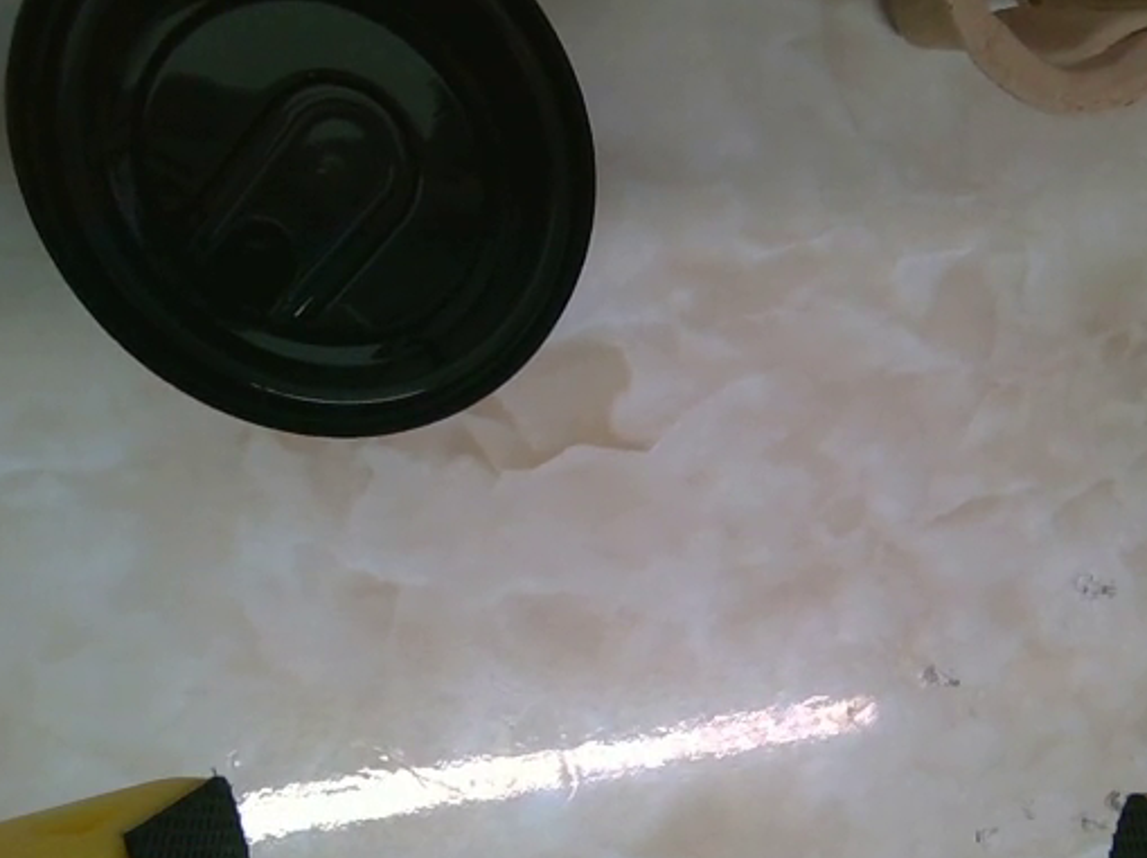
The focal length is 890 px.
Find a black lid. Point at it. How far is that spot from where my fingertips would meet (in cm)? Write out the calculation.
Where the fingertips would meet: pixel (677, 830), depth ≈ 9.4 cm
Black lid: pixel (307, 174), depth ≈ 15.6 cm
Forward = object depth − fingertip depth = 15.6 − 9.4 = 6.2 cm
Right of the fingertips ≈ -6.5 cm
Down from the fingertips ≈ -9.3 cm
Straight-line distance = √(forward² + right² + down²) = √(6.2² + (-6.5)² + (-9.3)²) = 12.9 cm
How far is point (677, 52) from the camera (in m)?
0.19
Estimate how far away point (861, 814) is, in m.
0.24
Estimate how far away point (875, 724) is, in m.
0.24
